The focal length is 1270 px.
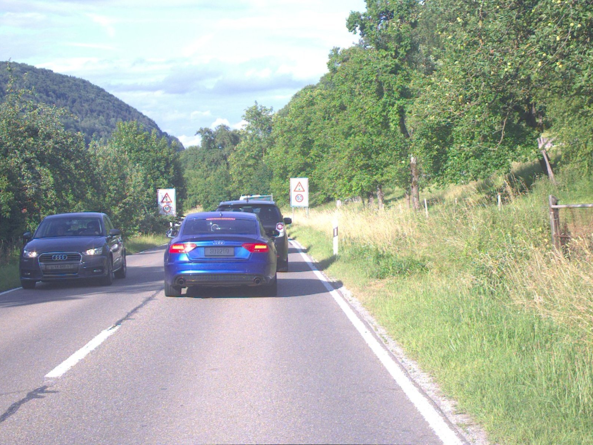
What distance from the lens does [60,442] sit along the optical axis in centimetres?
810

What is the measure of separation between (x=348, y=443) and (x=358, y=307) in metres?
10.5

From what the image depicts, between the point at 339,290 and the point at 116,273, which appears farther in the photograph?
the point at 116,273

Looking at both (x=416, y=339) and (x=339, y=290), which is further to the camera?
(x=339, y=290)

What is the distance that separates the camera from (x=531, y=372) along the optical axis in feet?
32.6

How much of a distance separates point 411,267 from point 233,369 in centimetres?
1362

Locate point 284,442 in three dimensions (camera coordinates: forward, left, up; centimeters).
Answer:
(799, 7, -138)

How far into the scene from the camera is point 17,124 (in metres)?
44.4

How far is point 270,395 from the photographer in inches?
395

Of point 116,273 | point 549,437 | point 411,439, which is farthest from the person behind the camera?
point 116,273

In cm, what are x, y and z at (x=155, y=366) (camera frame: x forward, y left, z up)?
(1191, 132, -134)

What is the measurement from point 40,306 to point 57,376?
28.3 feet

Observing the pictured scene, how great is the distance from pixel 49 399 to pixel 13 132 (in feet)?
118

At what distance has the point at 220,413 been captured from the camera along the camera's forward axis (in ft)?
29.9

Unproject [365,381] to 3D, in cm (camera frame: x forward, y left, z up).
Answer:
(1089, -59, -135)

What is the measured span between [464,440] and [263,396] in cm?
211

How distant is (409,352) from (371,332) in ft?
6.31

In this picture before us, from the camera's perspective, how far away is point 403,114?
158 ft

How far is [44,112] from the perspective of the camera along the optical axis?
46530 millimetres

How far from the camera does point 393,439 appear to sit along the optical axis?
26.9ft

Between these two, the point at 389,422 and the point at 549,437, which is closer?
the point at 549,437

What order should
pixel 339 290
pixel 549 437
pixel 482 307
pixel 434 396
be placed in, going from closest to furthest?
pixel 549 437 → pixel 434 396 → pixel 482 307 → pixel 339 290

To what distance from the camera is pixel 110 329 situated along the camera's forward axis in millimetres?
15437
